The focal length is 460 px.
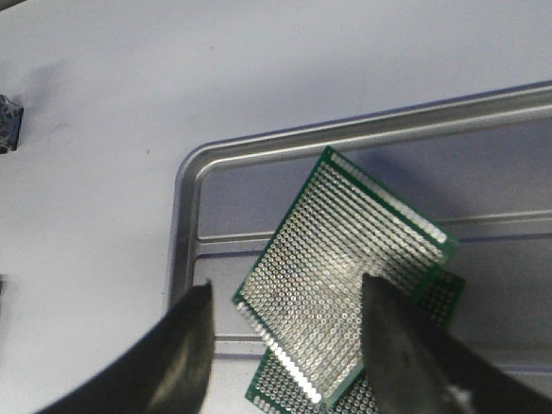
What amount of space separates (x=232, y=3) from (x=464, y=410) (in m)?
0.254

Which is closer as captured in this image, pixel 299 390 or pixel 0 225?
pixel 299 390

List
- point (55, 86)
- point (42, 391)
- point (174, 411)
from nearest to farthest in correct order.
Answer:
point (174, 411) → point (42, 391) → point (55, 86)

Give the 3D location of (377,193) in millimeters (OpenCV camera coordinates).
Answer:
(38, -5, 172)

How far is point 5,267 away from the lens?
0.286m

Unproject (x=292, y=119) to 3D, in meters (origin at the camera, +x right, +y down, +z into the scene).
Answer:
(0.008, -0.043, 0.227)

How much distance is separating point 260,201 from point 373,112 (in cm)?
6.7

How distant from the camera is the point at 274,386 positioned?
0.193m

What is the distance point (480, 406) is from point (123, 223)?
222 millimetres

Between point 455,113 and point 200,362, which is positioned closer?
point 200,362

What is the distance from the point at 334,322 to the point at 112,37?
24.0 centimetres

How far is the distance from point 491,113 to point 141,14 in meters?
0.224

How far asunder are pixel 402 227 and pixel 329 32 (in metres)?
0.117

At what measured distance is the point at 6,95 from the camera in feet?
1.104

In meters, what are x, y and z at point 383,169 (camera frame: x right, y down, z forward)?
(0.046, -0.016, 0.198)

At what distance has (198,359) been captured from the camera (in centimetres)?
9.8

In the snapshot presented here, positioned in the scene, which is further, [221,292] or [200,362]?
[221,292]

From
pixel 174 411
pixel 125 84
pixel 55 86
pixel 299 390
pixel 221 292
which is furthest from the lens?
pixel 55 86

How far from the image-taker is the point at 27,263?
279mm

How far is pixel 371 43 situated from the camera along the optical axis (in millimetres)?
219

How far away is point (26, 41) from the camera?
345mm

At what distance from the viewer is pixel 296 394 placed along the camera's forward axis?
7.39 inches

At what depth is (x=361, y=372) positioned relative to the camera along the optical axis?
16.9 centimetres
